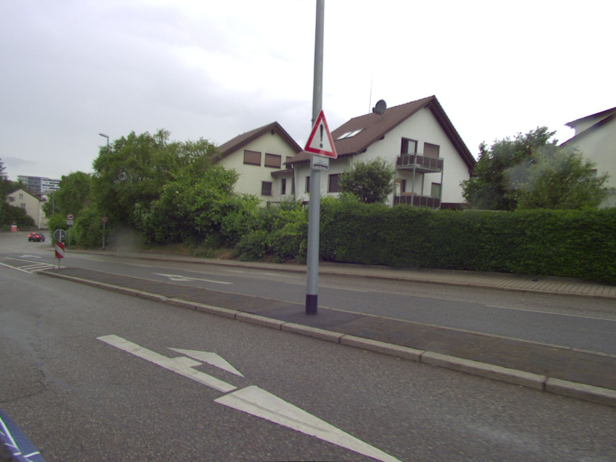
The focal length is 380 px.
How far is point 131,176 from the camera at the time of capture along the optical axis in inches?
1173

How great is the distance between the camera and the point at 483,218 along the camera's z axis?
44.0ft

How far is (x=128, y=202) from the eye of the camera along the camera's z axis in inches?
1201

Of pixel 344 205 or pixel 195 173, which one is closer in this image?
pixel 344 205

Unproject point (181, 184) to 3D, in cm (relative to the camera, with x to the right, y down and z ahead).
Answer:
(-869, -310, 2638)

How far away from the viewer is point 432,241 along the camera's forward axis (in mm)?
14391

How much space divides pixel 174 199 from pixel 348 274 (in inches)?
617

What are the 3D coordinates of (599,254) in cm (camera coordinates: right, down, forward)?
(839, 66, 1115)

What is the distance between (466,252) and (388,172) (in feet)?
25.7

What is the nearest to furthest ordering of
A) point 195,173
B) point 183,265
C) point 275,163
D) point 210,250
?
point 183,265
point 210,250
point 195,173
point 275,163

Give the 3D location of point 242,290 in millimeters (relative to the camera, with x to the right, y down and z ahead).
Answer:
(-1786, 1562, 10396)

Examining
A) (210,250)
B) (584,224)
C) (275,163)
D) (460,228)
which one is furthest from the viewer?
(275,163)

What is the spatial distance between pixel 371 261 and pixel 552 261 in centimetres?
654

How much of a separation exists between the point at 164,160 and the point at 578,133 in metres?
26.1

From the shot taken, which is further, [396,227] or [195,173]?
[195,173]

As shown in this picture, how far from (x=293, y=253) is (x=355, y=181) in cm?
516

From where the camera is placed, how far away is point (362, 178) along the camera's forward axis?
68.0ft

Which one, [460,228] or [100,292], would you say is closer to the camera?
[100,292]

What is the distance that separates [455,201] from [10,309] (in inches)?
1248

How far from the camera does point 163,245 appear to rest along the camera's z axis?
97.6ft

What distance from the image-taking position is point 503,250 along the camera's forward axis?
12916 mm

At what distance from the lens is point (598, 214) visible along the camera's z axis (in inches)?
442

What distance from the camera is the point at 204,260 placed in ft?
75.8
